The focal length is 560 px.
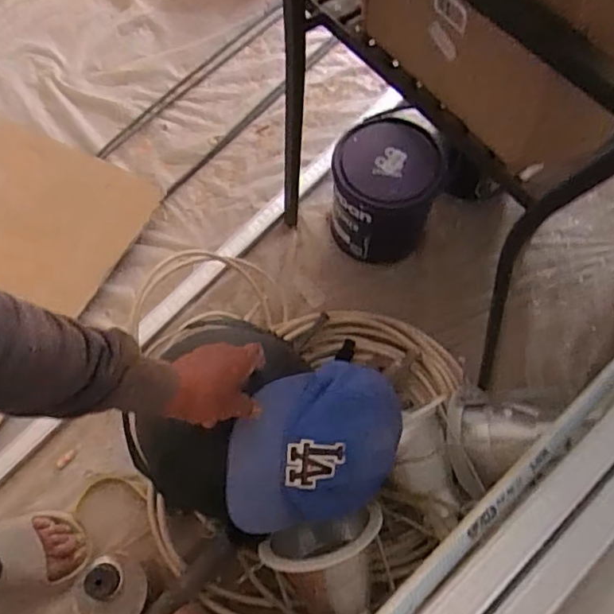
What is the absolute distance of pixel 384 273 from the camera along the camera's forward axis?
1.040 m

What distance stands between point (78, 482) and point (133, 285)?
351mm

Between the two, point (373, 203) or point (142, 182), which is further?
point (142, 182)

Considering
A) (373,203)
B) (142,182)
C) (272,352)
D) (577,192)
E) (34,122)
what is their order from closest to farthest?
(577,192) < (272,352) < (373,203) < (142,182) < (34,122)

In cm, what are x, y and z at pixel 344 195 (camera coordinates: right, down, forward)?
(6.0, -17.9, 89.9)

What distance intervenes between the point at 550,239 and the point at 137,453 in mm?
783

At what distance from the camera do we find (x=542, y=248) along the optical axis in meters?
1.019

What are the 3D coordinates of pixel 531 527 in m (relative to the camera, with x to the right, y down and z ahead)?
(0.214, 0.210, 0.531)

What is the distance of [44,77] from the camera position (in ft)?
3.891

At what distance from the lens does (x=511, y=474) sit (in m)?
0.588

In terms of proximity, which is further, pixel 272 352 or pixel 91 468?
pixel 91 468

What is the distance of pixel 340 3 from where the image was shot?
0.664m

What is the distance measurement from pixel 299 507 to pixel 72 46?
107.4 centimetres

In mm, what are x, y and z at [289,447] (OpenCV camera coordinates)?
(-20, 156, 617)

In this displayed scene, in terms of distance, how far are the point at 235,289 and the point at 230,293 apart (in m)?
0.011

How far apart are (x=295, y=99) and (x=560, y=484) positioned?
1.994 feet

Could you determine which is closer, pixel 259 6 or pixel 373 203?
pixel 373 203

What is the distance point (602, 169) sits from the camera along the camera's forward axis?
45.4 cm

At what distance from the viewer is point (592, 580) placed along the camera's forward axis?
1.919 feet

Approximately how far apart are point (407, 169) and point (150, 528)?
683 millimetres

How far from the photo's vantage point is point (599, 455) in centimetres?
56.9

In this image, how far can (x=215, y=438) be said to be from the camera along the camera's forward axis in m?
0.696

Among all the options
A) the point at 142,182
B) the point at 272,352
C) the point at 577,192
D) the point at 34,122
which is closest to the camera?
the point at 577,192
